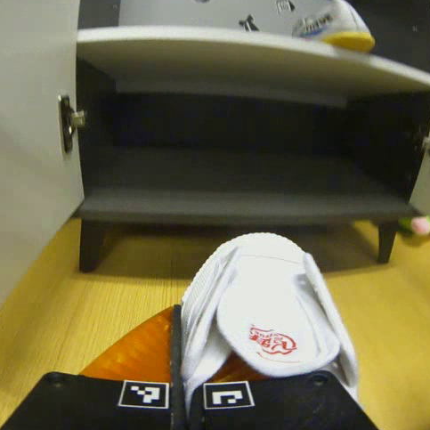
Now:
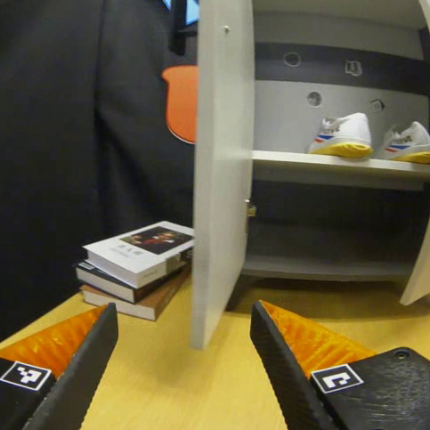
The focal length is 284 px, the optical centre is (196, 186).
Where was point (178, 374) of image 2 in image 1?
[13, 376]
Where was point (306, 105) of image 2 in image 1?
[191, 2]
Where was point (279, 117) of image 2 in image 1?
[155, 14]
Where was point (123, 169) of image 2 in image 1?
out of view
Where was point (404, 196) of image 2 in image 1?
[322, 116]
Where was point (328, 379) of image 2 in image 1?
on the gripper
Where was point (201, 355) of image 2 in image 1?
[43, 346]
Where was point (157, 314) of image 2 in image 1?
out of view
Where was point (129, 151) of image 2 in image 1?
out of view
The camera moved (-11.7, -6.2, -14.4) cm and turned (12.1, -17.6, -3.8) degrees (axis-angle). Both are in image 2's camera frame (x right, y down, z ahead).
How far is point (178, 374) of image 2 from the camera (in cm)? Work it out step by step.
Same point in image 1: (13, 376)
Lens distortion: too large to triangulate
Estimated depth ≈ 32.5 cm
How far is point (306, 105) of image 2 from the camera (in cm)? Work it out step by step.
Same point in image 1: (191, 2)
Lens distortion: too large to triangulate
Estimated depth ≈ 62.7 cm
